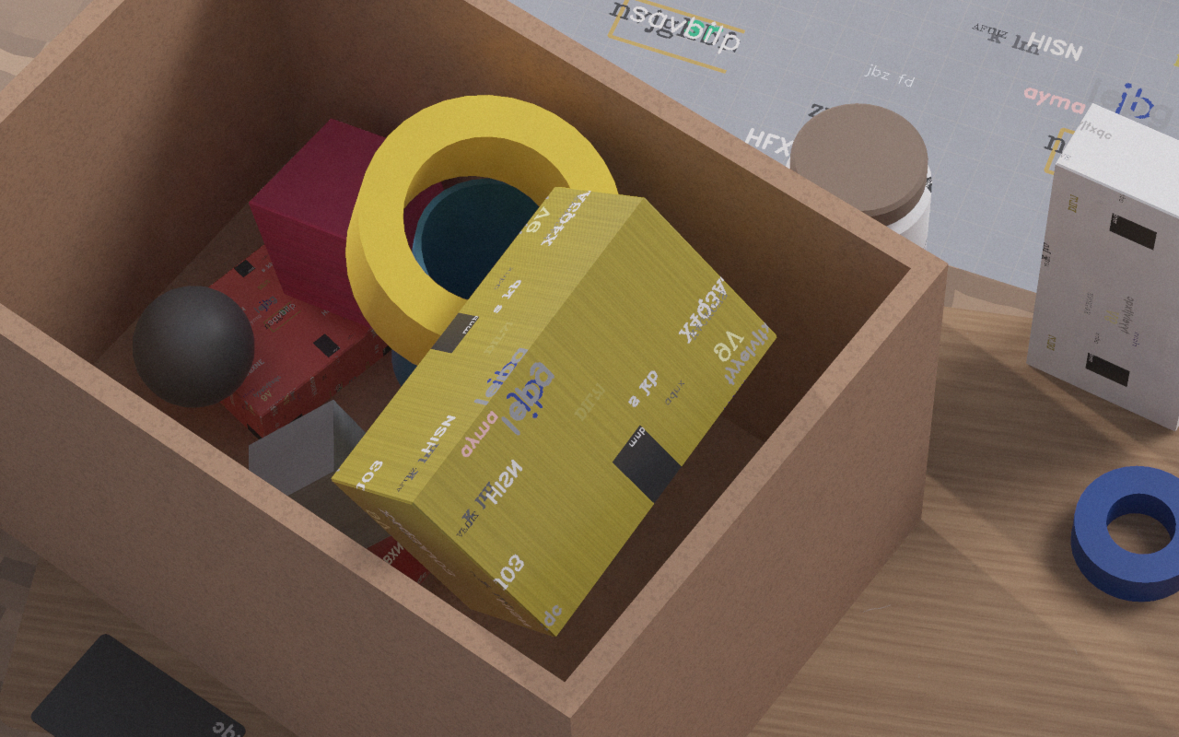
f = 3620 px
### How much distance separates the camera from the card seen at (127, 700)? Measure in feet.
approximately 5.4 ft

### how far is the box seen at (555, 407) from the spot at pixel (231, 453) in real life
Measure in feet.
approximately 1.0 ft

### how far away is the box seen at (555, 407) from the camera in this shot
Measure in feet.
approximately 4.8 ft

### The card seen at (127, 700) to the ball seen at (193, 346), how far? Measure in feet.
approximately 0.5 ft

